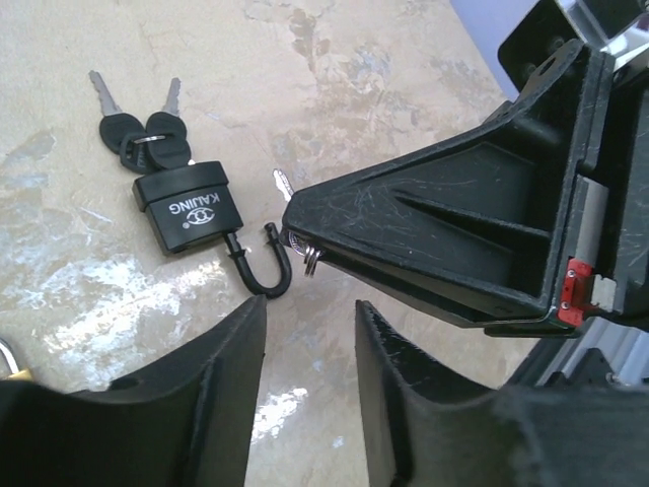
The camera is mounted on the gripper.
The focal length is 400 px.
Input: Which direction, left or right, would you tug the silver key at pixel 109,107 to get it nearer the middle of the image? Format: JSON
Output: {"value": "right"}
Input: To separate the silver key at pixel 109,107 from the gripper, is it good advice to move the silver key at pixel 109,107 toward the camera image's right? Format: JSON
Output: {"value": "no"}
Input: If the photo were rotated 90 degrees clockwise, which would be further left: the silver key at pixel 109,107 or the black padlock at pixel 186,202? Format: JSON
Output: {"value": "the black padlock"}
